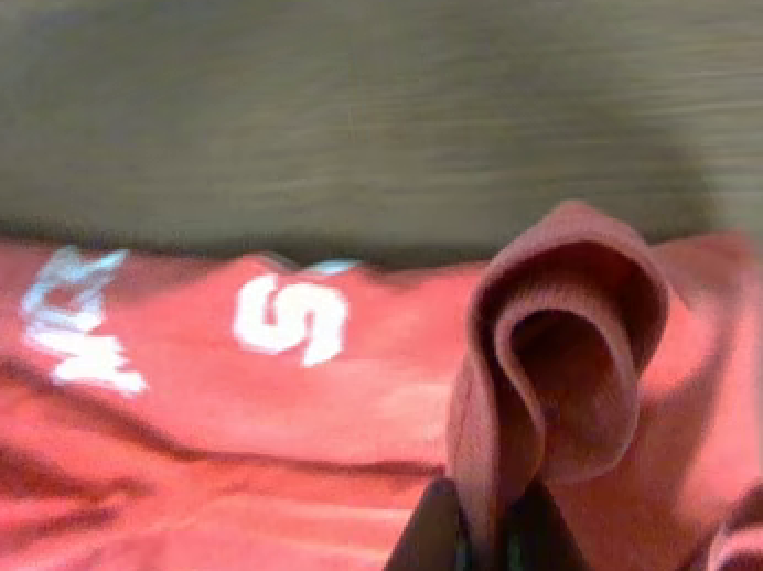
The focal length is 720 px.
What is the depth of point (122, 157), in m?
0.342
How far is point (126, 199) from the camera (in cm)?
34.3
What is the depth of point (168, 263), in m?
0.331
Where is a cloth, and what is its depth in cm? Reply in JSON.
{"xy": [144, 433], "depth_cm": 32.6}
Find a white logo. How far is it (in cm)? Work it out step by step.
Location: (60, 305)
Edges: (69, 247), (87, 380)
Apparent size = sqrt((87 - 69)^2 + (380 - 247)^2) = 134 px
Actual size ≈ 6.5 cm
Depth = focal length * actual size / apparent size = 720 * 6.5 / 134 = 34.9 cm
